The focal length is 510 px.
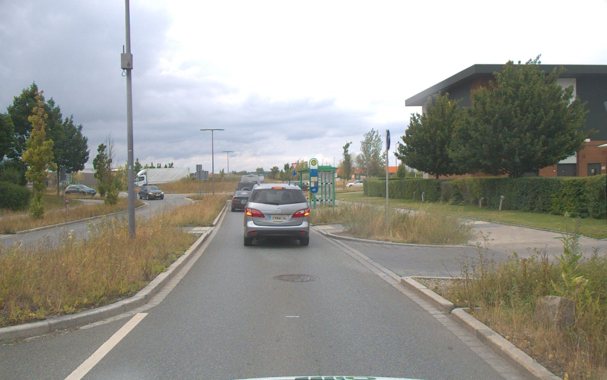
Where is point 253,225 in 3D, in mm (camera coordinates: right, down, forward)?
(-1399, 930, 12962)

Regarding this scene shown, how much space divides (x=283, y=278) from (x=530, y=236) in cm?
778

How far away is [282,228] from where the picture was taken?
41.4 ft

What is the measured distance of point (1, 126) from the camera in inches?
1203

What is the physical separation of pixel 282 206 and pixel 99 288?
6350 millimetres

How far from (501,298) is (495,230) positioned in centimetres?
860

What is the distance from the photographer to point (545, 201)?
67.8ft

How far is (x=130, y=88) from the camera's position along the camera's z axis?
12.0 m

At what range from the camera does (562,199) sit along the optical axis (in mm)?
19427

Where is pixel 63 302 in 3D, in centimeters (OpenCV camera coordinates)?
(-286, 128, 594)

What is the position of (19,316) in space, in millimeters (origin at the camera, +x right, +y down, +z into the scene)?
(-3025, 1294, 5348)

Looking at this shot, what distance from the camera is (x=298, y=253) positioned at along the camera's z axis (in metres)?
12.0

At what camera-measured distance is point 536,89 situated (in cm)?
2215

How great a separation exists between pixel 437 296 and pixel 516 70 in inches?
745

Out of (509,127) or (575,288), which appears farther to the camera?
(509,127)

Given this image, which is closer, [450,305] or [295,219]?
[450,305]

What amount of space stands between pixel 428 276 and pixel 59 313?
533cm

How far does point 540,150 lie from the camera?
2130 centimetres

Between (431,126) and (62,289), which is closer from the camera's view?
(62,289)

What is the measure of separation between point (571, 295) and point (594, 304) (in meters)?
0.26

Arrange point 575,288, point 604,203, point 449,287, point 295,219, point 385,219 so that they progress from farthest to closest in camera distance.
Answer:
point 604,203
point 385,219
point 295,219
point 449,287
point 575,288

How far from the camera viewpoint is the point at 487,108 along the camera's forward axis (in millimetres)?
21734

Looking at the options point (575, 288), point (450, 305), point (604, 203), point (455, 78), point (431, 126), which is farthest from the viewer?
point (455, 78)
